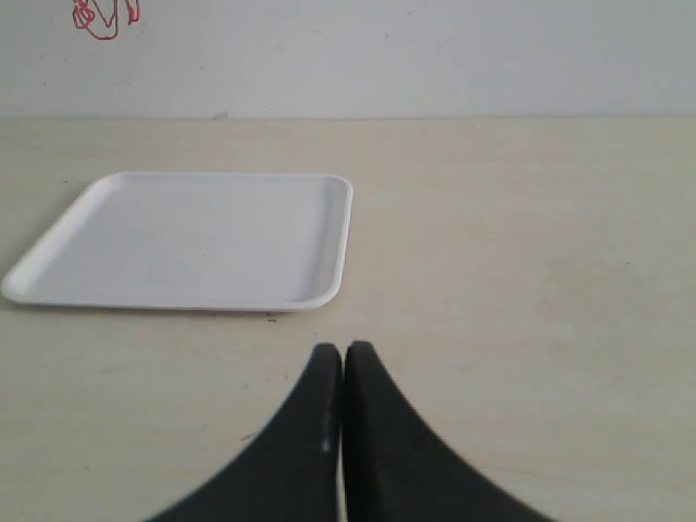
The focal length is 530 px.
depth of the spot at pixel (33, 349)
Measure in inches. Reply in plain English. In camera coordinates, the spot at pixel (33, 349) has a depth of 14.8 inches.
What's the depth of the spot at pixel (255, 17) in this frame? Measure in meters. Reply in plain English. Measured from the camera, the spot at pixel (255, 17) is 0.611 meters away.
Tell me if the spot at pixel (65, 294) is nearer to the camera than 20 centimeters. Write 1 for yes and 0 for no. 0
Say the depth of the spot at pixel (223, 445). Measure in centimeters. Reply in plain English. Measured from the camera, the spot at pixel (223, 445) is 30.8 centimeters away.
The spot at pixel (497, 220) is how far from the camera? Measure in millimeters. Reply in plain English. The depth of the spot at pixel (497, 220) is 478 millimeters.
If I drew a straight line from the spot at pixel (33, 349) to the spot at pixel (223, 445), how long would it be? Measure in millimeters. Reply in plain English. A string stretched from the spot at pixel (33, 349) to the spot at pixel (223, 445) would measure 167 millimeters.
